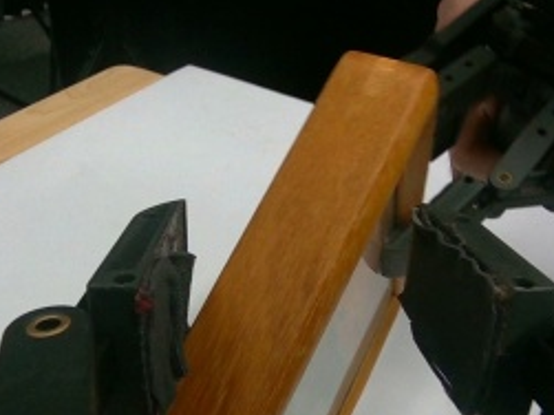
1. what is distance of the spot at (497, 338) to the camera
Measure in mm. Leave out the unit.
73
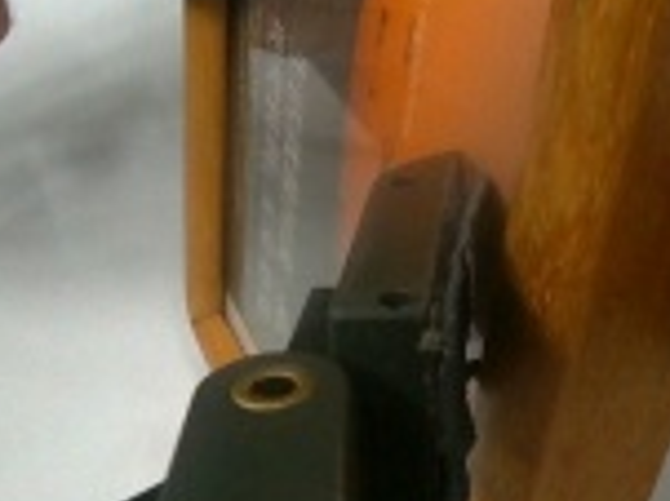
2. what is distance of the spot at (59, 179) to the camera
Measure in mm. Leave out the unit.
314
